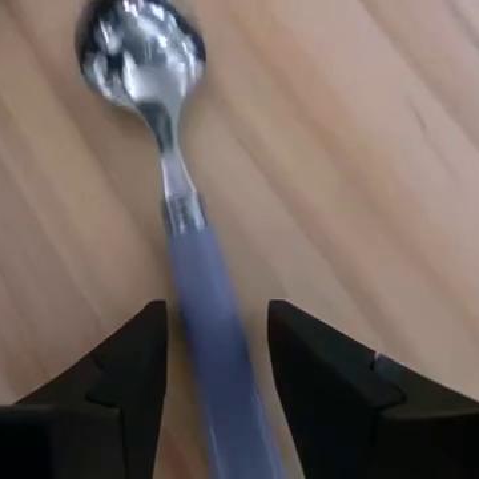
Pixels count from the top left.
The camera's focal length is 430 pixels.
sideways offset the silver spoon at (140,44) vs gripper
2.1 centimetres to the left
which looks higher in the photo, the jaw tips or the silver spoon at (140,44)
the silver spoon at (140,44)
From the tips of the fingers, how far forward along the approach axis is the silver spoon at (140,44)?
2.4 centimetres
